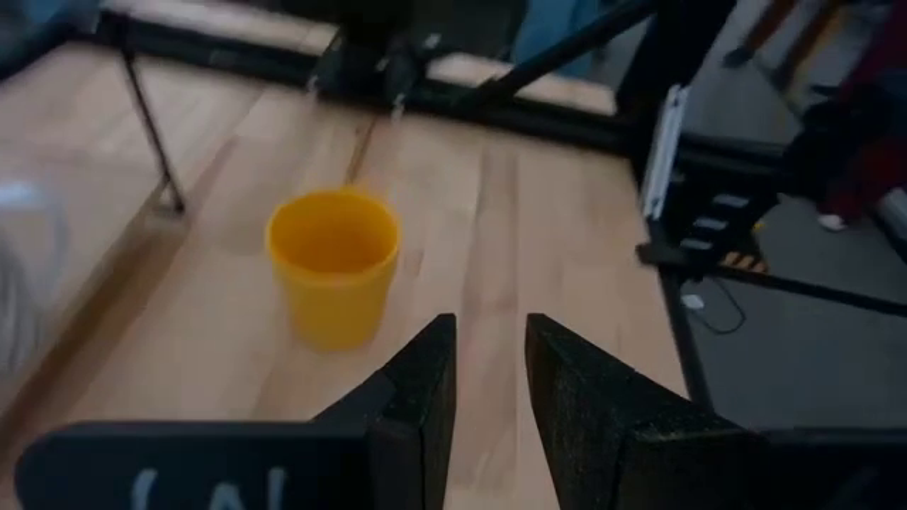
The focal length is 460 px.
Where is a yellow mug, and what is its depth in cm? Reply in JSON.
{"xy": [332, 234], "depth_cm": 34.9}
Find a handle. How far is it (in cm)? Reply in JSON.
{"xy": [23, 197], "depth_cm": 23.7}
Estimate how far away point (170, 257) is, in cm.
38.3
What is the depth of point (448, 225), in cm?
46.7
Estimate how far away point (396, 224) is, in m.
0.321
